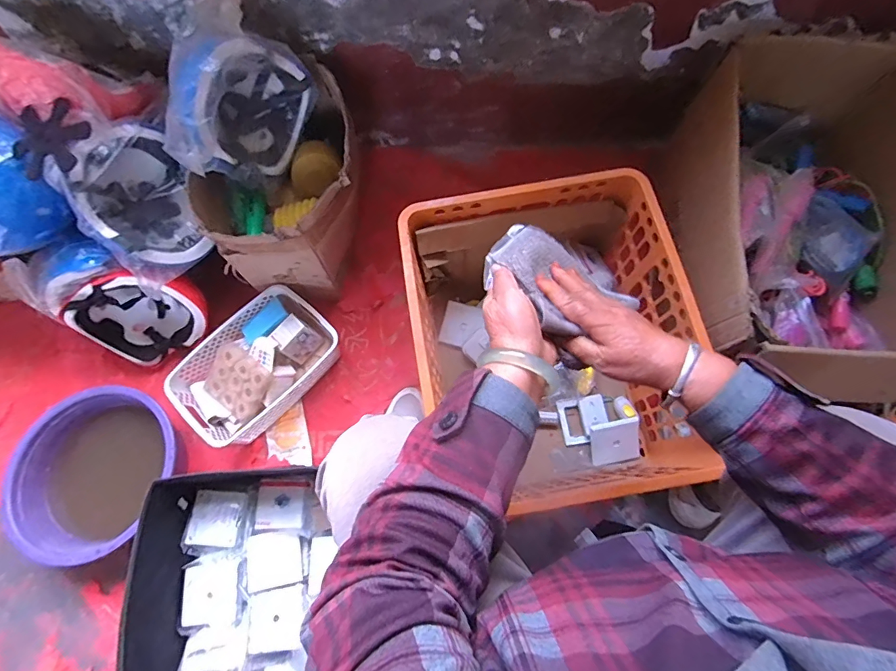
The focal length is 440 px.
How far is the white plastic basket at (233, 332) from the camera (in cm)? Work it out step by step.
Endpoints: (189, 425), (316, 310)
Real span ≈ 33.8 cm
Span in pixels = √((316 - 189)² + (425 - 310)²) = 171 px
Distance from the camera = focal length · real span / span in pixels = 440 · 33.8 / 171 = 87.0 cm
